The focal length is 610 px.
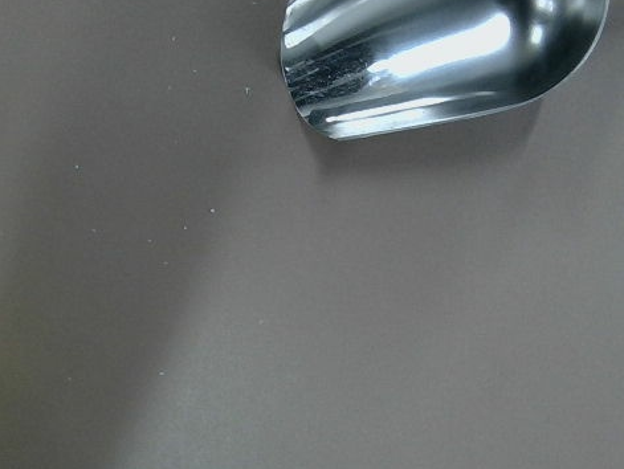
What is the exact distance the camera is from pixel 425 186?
0.309 m

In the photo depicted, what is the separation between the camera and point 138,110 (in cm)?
30.4

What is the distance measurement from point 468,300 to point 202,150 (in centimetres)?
15.4

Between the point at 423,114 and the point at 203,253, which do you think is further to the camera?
the point at 203,253

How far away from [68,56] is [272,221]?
12.9cm

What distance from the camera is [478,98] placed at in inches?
10.99

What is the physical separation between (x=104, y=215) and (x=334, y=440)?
0.535ft

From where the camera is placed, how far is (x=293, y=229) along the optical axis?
12.15 inches

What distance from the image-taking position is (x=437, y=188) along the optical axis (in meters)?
0.309

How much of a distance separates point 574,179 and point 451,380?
120 mm

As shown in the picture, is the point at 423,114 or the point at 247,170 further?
the point at 247,170

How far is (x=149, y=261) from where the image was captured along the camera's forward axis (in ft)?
1.012

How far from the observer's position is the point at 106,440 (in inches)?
12.31

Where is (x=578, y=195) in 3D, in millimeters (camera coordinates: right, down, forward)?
(136, -20, 310)

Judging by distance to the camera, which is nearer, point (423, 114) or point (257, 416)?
point (423, 114)

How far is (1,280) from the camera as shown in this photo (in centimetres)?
30.8

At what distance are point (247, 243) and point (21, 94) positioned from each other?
133mm

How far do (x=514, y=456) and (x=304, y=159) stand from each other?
0.614 feet

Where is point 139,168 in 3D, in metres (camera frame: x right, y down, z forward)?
(-0.086, -0.033, 0.306)

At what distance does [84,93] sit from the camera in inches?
11.95

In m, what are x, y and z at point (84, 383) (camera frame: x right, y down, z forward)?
(-0.115, 0.075, 0.311)
